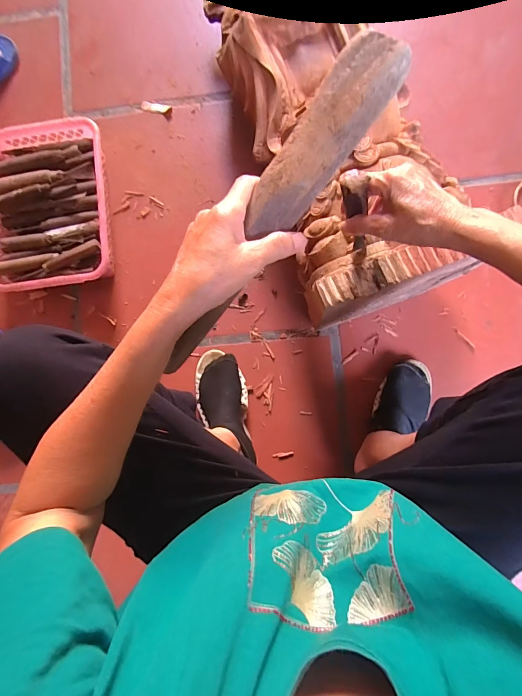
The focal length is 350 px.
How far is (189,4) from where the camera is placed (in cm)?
74.8

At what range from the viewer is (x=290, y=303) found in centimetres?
70.5

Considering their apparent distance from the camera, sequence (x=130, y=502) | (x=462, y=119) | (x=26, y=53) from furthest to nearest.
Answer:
1. (x=26, y=53)
2. (x=462, y=119)
3. (x=130, y=502)

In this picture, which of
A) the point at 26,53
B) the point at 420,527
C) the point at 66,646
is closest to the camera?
the point at 66,646

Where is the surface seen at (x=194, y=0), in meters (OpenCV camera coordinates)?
(-0.138, -0.729, 0.741)

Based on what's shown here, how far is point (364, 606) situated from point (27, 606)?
209 millimetres

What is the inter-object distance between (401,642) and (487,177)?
79.1cm

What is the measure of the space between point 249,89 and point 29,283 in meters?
0.522

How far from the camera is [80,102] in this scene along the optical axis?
76.9 centimetres

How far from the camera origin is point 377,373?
26.83 inches

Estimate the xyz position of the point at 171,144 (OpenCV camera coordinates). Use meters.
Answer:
(-0.188, -0.425, 0.738)

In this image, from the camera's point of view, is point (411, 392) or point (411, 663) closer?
point (411, 663)

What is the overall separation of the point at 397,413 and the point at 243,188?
471mm

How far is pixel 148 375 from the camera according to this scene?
295 mm

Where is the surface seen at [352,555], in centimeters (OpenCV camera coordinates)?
(6.7, 15.3, 26.0)

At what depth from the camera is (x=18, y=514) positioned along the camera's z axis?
283 mm

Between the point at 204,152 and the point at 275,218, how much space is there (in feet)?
1.738

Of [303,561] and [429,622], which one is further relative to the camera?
[303,561]

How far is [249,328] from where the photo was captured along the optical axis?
702 mm

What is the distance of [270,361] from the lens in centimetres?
68.9

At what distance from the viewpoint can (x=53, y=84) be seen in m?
0.790

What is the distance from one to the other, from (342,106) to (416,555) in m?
0.329

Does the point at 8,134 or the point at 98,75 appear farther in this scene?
the point at 98,75
